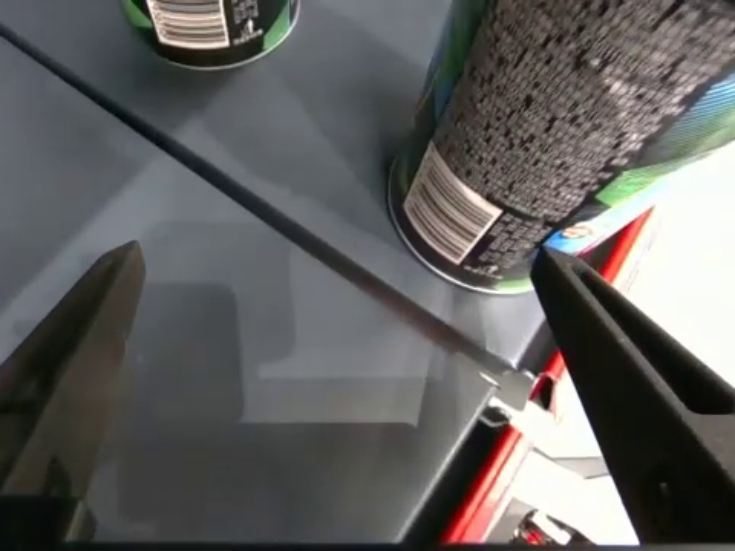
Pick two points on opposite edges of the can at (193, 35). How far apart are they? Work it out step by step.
Actual span ~ 5.4 cm
Edge pixels: (141, 35), (288, 35)
Apparent span = 288 - 141 = 147 px
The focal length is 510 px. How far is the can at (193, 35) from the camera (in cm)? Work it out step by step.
Depth = focal length * actual span / apparent span = 510 * 5.4 / 147 = 18.7 cm
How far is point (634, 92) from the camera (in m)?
0.081
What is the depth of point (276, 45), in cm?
19.3
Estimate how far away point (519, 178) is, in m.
0.109
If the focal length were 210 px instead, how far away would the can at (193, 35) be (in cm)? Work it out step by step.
Depth = focal length * actual span / apparent span = 210 * 5.4 / 147 = 7.7 cm
